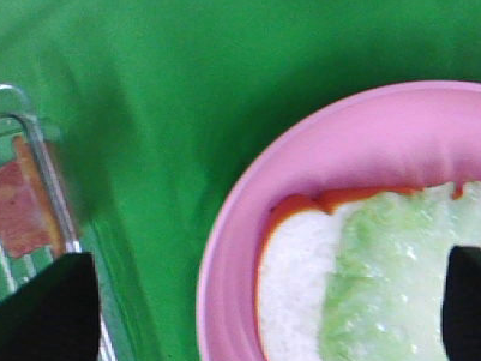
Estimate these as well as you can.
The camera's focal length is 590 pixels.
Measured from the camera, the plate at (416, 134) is 27.3 cm away.
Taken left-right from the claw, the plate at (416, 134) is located 7.0 cm to the right.
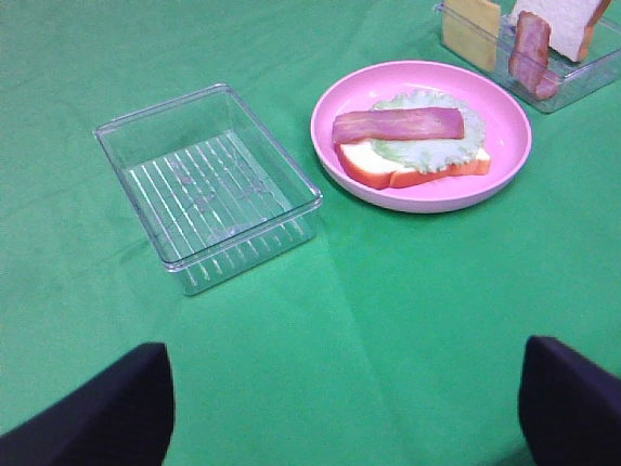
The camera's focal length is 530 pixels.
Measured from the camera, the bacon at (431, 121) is 51.4 cm away.
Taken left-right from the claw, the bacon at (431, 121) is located 9.0 cm to the right.
